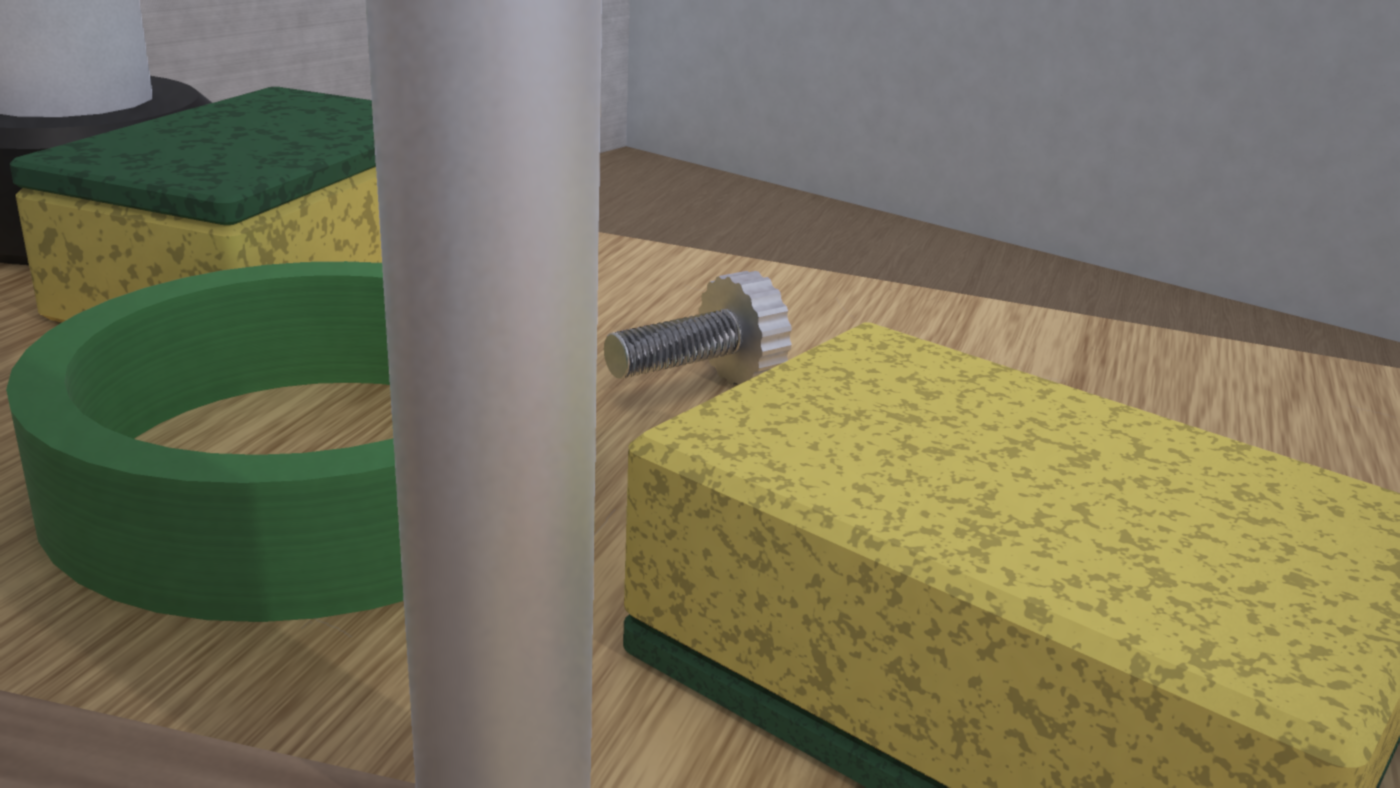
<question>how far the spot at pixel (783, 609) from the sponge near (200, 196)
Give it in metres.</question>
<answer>0.161 m</answer>
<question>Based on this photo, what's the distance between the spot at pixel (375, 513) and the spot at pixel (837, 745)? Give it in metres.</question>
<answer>0.075 m</answer>
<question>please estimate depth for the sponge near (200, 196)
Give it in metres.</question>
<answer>0.254 m</answer>
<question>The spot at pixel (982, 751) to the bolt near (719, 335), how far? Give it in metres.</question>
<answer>0.130 m</answer>
